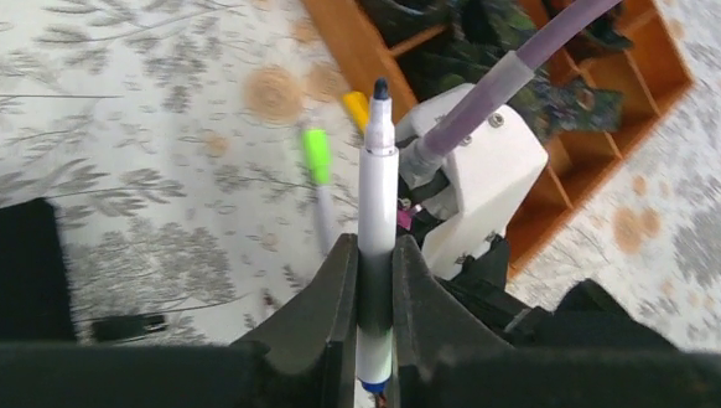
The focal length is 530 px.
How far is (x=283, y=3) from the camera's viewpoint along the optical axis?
362mm

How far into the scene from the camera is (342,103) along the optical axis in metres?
0.372

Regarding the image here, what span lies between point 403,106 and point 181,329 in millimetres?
187

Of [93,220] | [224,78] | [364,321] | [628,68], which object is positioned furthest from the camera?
[628,68]

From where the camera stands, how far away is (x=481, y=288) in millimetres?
235

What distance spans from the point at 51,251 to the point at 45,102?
82 mm

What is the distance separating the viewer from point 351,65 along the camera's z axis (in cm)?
36.2

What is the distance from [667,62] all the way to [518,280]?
298 millimetres

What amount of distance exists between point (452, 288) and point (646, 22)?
1.477 ft

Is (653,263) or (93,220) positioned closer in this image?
(93,220)

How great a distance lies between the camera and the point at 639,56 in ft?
1.786

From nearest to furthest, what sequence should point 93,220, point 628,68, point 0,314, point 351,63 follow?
point 0,314 < point 93,220 < point 351,63 < point 628,68

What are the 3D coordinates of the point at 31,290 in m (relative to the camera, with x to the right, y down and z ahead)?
(-0.149, 0.039, 0.249)

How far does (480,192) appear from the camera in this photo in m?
0.185

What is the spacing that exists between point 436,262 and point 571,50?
11.93 inches

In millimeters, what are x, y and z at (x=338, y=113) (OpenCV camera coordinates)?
(-15, -63, 370)

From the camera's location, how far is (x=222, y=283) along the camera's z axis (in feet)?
1.036

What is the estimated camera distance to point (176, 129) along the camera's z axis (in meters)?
0.315

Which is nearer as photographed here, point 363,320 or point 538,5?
point 363,320

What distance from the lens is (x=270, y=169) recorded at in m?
0.340

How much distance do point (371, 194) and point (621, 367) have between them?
3.42 inches

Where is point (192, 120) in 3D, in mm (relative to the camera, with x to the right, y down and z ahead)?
(-100, -50, 321)

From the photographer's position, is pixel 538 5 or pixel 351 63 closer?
pixel 351 63
